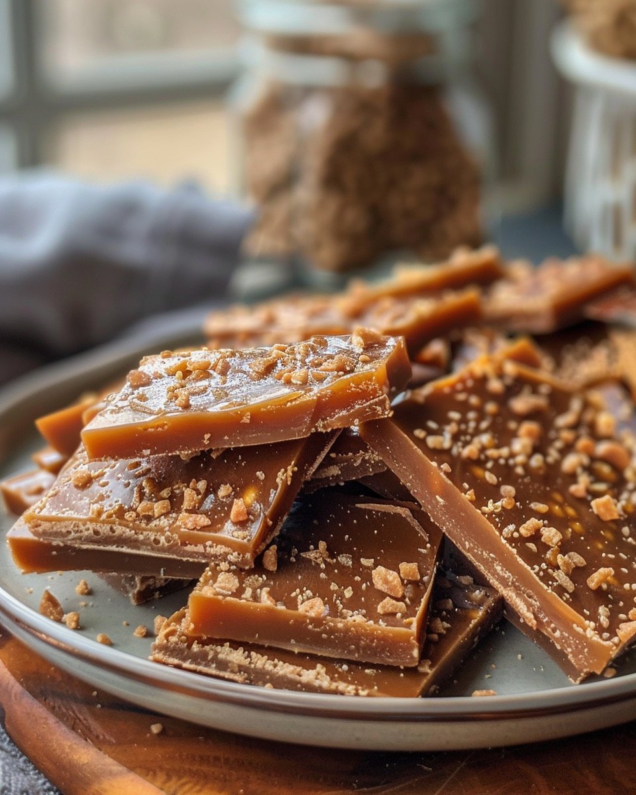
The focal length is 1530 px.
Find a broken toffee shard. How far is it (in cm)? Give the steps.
Position in the image: (345, 676)
Endpoints: (154, 659), (495, 623)
Apparent size = √((495 − 154)² + (659 − 623)²) = 343 px
True size ≈ 7.8 cm
Depth = focal length × true size ÷ apparent size = 1530 × 7.8 ÷ 343 = 34.8 cm
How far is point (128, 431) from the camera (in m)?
0.353
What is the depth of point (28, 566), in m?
0.372
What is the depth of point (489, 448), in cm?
39.1
